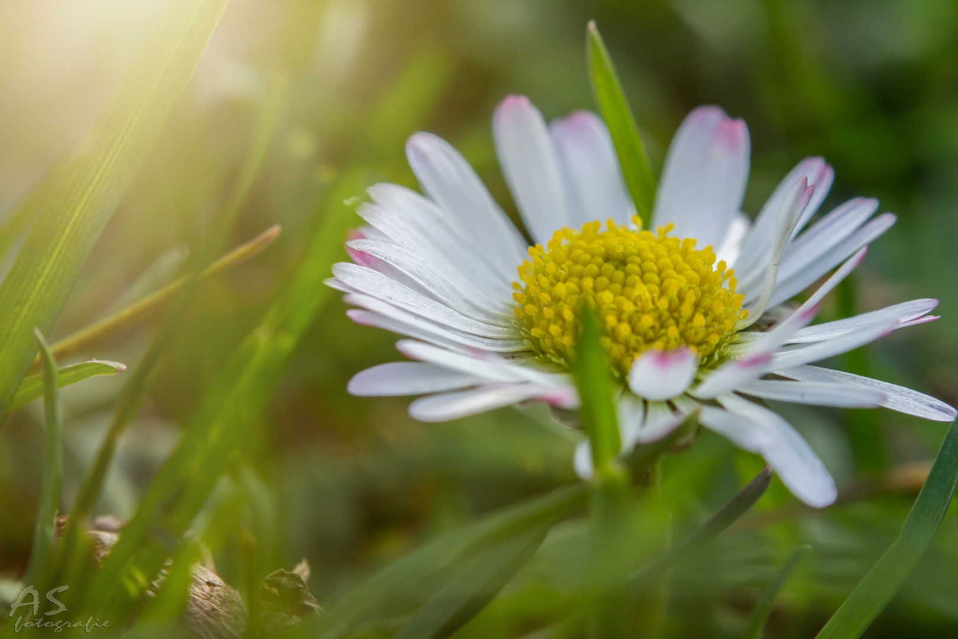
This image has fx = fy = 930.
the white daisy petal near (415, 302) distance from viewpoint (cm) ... 3
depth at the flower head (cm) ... 3
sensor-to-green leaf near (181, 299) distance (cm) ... 3
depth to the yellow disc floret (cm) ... 3
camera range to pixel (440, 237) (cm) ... 4
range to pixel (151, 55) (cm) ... 3
